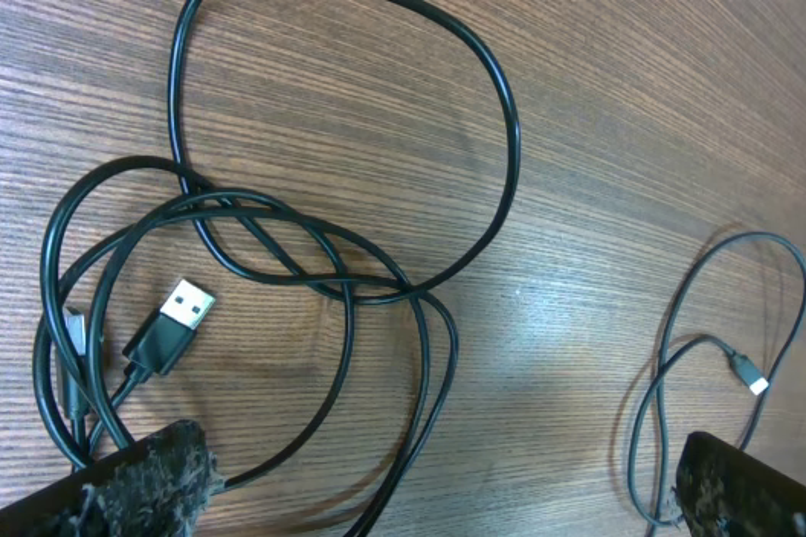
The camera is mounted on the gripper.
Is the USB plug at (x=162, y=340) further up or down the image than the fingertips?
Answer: Up.
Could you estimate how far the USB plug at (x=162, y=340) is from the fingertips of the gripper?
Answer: Roughly 4.3 inches.
